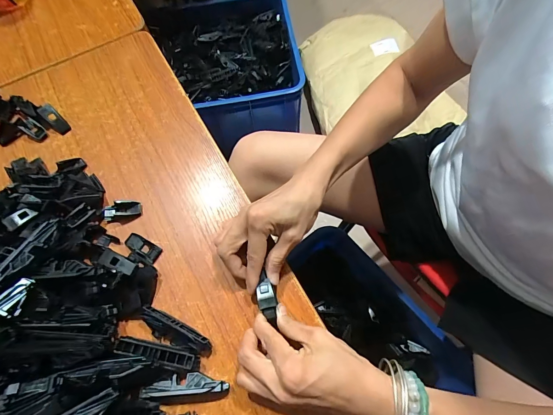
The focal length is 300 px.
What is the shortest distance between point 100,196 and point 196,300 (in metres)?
0.17

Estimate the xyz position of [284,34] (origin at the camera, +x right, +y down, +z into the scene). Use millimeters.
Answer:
(22, -499, 869)

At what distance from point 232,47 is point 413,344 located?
3.041 feet

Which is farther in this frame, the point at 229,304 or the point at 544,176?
the point at 229,304

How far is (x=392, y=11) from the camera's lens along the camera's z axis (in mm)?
1268

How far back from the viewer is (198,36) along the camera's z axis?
0.86 metres

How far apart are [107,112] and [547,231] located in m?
0.48

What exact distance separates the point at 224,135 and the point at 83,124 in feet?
1.59

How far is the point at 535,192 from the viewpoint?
0.21 m

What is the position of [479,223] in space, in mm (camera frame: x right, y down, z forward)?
(202, 16, 300)

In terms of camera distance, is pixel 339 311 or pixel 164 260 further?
pixel 339 311

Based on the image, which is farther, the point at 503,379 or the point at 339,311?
the point at 339,311

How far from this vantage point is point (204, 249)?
33.5cm

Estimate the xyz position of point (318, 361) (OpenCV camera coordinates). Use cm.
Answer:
(3.3, 12.1, 23.8)

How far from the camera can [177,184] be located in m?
0.37

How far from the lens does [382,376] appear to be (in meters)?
0.24

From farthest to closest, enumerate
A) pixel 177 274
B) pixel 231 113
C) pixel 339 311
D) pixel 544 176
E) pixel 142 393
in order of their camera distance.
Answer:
1. pixel 231 113
2. pixel 339 311
3. pixel 177 274
4. pixel 142 393
5. pixel 544 176

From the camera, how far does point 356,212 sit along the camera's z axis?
18.90 inches

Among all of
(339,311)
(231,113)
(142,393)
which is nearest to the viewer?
(142,393)

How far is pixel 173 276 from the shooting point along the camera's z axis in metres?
0.32

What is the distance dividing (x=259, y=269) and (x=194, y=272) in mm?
80

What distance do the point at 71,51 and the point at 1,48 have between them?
110 millimetres

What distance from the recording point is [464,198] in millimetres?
309
